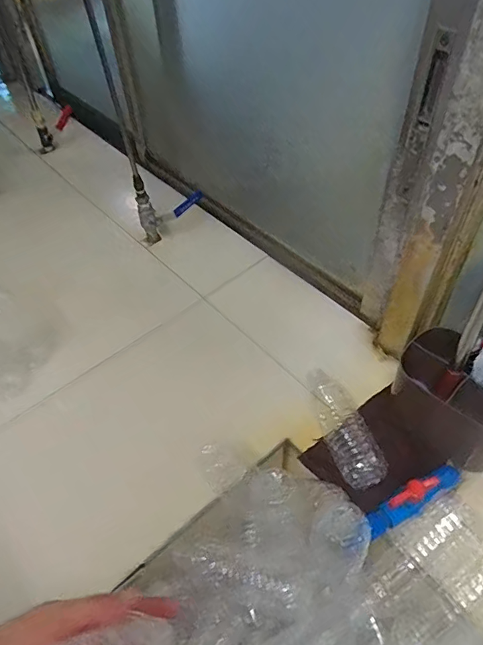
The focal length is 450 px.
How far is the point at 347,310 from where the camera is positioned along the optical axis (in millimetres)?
761

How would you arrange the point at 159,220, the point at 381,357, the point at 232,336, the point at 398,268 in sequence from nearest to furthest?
the point at 398,268 → the point at 381,357 → the point at 232,336 → the point at 159,220

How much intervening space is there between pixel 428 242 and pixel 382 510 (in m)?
0.318

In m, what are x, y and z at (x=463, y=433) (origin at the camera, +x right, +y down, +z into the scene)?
(0.284, 0.141, 0.578)

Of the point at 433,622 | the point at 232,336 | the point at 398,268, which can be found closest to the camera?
the point at 433,622

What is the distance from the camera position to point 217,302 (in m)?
0.816

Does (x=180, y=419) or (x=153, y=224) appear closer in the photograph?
(x=180, y=419)

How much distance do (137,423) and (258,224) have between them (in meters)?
0.450

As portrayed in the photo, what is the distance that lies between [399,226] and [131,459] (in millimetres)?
560

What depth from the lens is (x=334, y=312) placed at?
2.527 ft

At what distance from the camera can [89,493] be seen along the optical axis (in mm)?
771

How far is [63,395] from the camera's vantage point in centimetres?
71.6

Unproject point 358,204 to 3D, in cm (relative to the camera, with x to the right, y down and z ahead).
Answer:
(22.7, -22.8, 87.9)

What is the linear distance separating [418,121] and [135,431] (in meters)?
0.603

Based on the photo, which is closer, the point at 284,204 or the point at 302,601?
the point at 302,601

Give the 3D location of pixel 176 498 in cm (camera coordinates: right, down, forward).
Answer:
(-11.5, 31.2, 80.2)

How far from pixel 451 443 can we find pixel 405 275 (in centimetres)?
22.6

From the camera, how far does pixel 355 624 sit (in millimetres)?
497

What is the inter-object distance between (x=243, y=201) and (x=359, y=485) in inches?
21.91

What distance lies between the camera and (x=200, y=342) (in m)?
0.782

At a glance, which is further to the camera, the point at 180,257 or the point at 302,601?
the point at 180,257

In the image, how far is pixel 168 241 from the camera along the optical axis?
3.067 ft

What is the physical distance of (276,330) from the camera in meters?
0.798
